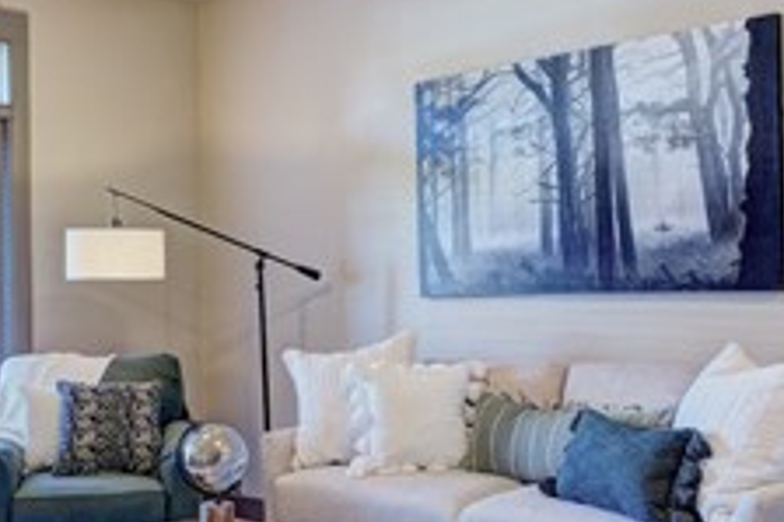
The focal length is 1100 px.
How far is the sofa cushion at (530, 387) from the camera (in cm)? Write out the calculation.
Endpoints: (486, 384), (564, 384)
Real size ≈ 30.6 cm
Size in pixels = 564 - 486 = 78 px
Distance = focal length * real size / size in pixels = 1100 * 30.6 / 78 = 431.5 cm
